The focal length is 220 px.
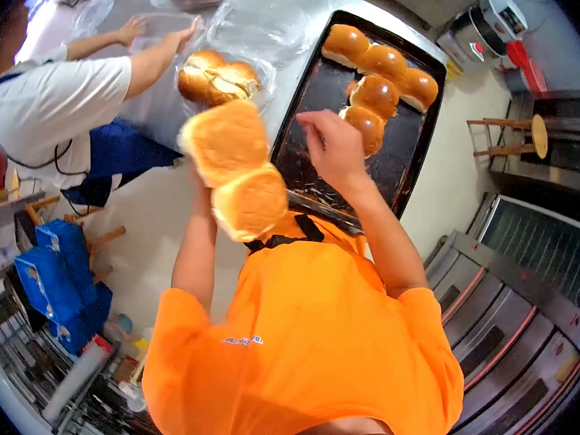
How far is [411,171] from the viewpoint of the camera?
1.891 ft

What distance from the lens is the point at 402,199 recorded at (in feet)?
1.971

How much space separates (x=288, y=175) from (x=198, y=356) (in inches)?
19.79

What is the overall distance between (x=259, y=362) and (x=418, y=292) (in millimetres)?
315

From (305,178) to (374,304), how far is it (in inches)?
15.35

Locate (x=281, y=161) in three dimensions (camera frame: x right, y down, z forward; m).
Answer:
(-0.023, -0.153, 0.599)

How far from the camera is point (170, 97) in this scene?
611 millimetres

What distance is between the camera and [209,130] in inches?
11.05

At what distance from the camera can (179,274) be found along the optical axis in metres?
0.422

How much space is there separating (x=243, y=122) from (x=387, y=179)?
455mm

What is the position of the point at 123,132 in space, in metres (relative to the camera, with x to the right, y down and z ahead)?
(-0.582, -0.295, 0.580)

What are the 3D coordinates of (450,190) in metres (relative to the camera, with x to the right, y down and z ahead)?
(1.893, -0.310, 2.127)

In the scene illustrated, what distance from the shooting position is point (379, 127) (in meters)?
0.500

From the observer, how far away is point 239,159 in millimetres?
325

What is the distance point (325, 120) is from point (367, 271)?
1.012 ft

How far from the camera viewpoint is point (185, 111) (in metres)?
0.535

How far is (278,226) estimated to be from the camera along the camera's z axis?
1.757ft
